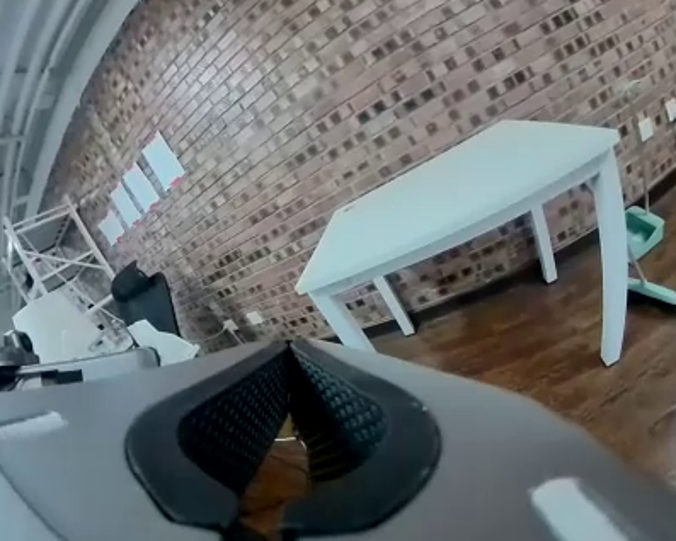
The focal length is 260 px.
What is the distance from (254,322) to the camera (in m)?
1.627

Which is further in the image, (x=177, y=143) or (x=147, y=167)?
(x=147, y=167)

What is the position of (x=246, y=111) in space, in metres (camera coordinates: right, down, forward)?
(-0.400, -0.711, 0.959)

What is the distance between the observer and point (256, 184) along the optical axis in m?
1.140

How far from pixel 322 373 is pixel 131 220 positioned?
6.461 ft

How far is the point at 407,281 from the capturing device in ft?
4.204

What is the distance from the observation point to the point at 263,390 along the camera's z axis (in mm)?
93

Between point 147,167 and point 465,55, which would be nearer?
point 465,55

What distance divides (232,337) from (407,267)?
50.02 inches

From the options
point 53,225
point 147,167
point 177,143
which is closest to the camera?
point 177,143

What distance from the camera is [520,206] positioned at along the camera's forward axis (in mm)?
479

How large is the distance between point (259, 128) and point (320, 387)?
3.846 feet

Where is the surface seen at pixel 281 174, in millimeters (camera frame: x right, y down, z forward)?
(-251, -437, 1095)

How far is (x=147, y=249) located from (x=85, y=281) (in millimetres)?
1396

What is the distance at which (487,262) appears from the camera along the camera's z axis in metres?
1.165

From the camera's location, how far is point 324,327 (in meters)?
1.533

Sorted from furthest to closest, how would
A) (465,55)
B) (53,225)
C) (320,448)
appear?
1. (53,225)
2. (465,55)
3. (320,448)

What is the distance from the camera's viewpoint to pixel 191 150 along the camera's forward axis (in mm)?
1091

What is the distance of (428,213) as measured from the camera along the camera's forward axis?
61.0cm

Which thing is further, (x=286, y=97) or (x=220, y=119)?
(x=220, y=119)

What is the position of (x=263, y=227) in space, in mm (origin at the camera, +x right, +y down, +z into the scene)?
(-379, -215, 1256)

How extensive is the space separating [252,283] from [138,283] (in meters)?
0.642

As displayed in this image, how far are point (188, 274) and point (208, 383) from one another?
1.748 meters
